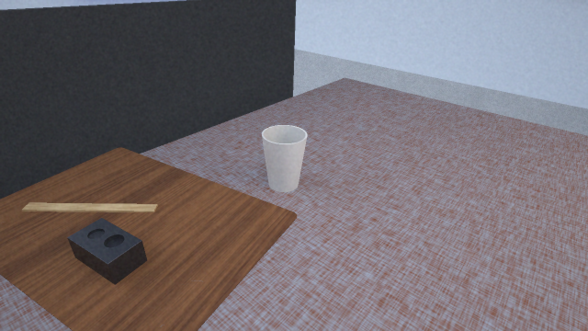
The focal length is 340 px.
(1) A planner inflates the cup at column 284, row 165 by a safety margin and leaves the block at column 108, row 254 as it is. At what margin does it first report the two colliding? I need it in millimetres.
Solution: 237mm
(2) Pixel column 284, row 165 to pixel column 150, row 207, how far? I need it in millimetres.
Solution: 232mm
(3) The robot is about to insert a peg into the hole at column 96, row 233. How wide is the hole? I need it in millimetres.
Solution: 21mm
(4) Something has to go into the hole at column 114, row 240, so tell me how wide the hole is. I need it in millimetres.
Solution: 24mm
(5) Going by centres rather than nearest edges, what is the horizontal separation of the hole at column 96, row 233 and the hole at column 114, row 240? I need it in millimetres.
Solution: 32mm
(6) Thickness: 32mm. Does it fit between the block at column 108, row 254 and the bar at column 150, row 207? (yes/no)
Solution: yes
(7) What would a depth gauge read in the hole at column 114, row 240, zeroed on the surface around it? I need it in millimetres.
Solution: 7mm
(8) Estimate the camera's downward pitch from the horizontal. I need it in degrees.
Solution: 30 degrees
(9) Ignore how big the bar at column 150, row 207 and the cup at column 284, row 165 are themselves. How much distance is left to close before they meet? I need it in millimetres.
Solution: 194mm
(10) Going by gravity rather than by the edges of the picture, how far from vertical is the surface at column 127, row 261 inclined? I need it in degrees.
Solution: 0 degrees
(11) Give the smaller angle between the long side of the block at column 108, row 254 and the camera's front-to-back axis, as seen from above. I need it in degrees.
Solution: 60 degrees
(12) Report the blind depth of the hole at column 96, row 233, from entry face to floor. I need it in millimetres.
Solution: 4mm
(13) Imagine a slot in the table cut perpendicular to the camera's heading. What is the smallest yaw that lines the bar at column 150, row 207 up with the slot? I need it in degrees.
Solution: 1 degree
